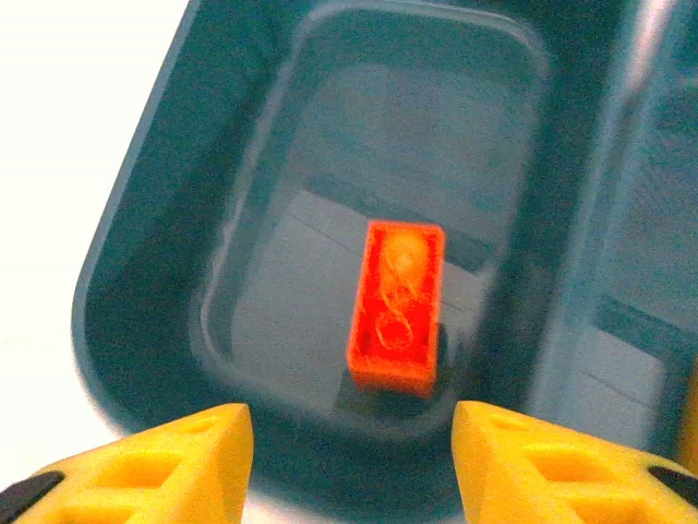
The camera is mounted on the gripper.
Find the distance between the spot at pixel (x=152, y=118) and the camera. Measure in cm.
Roughly 16.5 cm.
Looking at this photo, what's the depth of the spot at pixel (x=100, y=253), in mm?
I'd estimate 156 mm.
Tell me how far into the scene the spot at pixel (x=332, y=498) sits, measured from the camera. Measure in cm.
Approximately 13.3 cm.
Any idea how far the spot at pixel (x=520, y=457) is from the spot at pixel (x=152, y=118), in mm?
I'd say 166 mm.
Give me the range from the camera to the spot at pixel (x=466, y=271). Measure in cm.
Depth: 19.7 cm.
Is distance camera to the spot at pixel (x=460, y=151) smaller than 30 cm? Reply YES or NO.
YES
